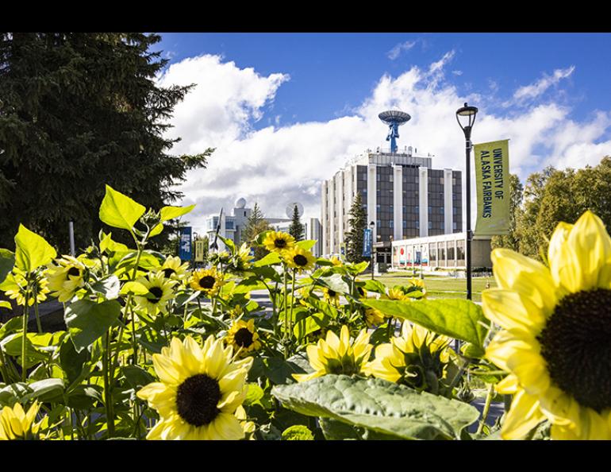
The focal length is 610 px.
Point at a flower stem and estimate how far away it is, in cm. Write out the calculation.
Pixel: (108, 387)
Edges: (106, 331), (110, 437)
Apparent span = sqrt((110 - 106)^2 + (437 - 331)^2) = 106 px
Physical span ≈ 20.0 cm
Distance from the camera = focal length * physical span / apparent span = 610 * 20.0 / 106 = 115.1 cm
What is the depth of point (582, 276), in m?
1.057
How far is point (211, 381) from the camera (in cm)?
109.8
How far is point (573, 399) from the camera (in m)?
1.054
